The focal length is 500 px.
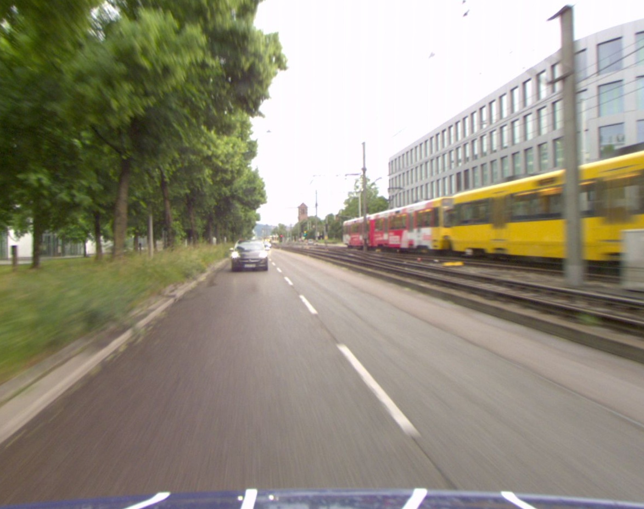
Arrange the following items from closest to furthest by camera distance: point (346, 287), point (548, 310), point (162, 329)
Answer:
point (162, 329) < point (548, 310) < point (346, 287)

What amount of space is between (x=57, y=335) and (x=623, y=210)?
1508 centimetres

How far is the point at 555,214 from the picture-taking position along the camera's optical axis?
61.1ft

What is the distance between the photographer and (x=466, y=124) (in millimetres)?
70285

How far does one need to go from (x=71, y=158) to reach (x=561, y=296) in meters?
13.4

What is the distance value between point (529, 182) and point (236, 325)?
581 inches

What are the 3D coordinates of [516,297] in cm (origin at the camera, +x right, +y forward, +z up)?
(439, 1249, -100)

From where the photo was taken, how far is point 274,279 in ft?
61.5

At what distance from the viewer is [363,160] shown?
163 feet

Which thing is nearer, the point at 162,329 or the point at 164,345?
the point at 164,345

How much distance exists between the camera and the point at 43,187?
1838 centimetres

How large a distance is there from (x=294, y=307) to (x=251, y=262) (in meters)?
11.2

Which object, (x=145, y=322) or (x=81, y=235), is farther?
(x=81, y=235)

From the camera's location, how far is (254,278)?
63.4ft

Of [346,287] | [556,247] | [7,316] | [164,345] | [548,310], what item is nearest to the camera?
[7,316]

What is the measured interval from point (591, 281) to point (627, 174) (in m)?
3.12

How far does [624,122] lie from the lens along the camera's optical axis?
147 feet

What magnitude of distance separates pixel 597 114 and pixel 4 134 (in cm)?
4694

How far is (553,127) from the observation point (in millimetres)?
50682

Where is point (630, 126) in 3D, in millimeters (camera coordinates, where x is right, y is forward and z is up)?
(24225, 44068, 10429)

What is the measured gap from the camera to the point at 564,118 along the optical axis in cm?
1398

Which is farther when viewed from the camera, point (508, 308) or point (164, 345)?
point (508, 308)

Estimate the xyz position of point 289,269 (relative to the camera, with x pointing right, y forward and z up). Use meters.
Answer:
(-1.79, 24.43, -0.71)
